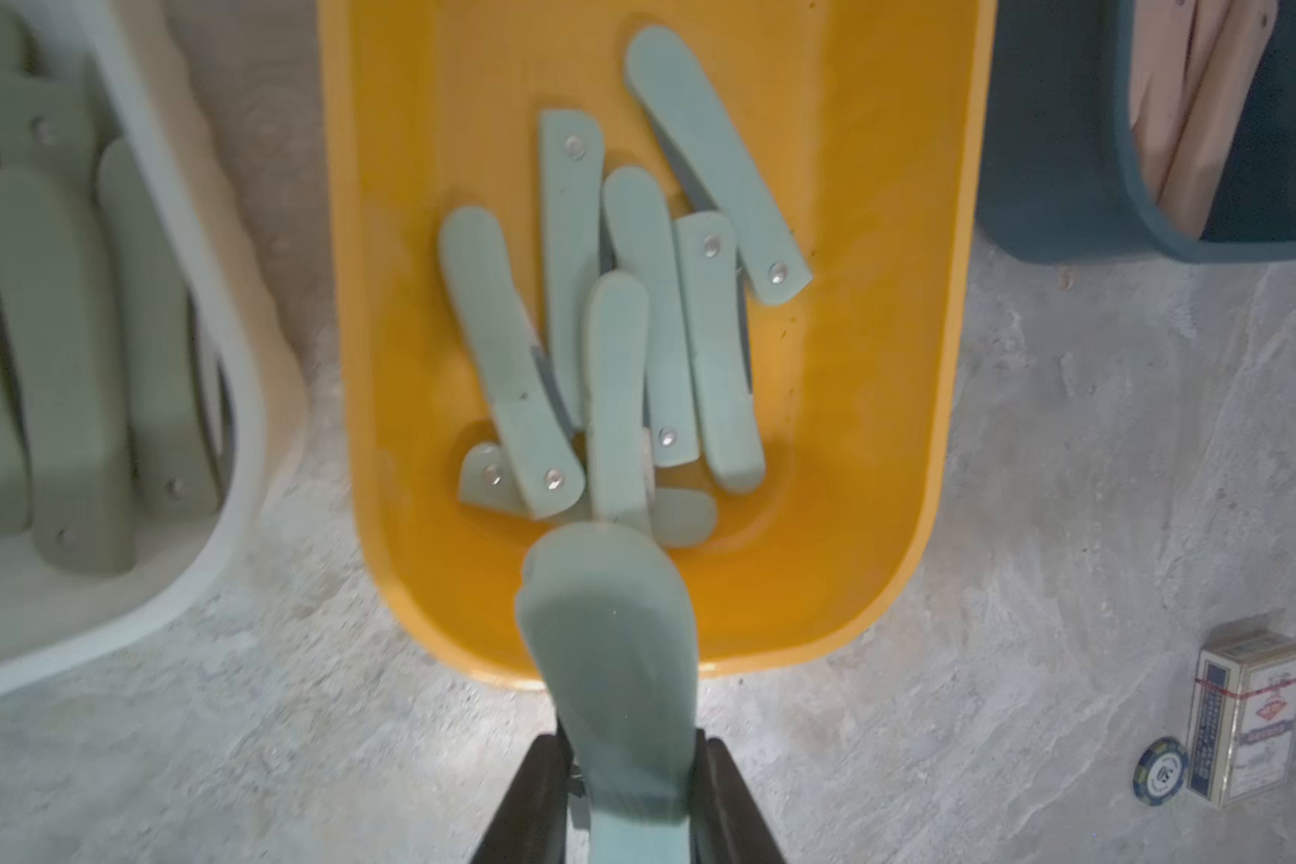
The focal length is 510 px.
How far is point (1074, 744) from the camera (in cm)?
28.4
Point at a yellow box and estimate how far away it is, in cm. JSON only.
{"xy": [952, 341], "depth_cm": 15.0}
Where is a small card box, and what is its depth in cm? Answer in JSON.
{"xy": [1244, 722], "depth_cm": 28.9}
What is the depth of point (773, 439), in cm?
20.5
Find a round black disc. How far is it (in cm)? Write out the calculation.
Position in the image: (1160, 769)
Edge pixels: (1142, 802), (1180, 742)
Apparent span = √((1180 − 1142)² + (802 − 742)²) = 71 px
Real span ≈ 4.0 cm
Depth = focal length × real span / apparent span = 510 × 4.0 / 71 = 28.7 cm
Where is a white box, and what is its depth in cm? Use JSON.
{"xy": [243, 397], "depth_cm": 10.4}
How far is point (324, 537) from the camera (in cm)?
17.5
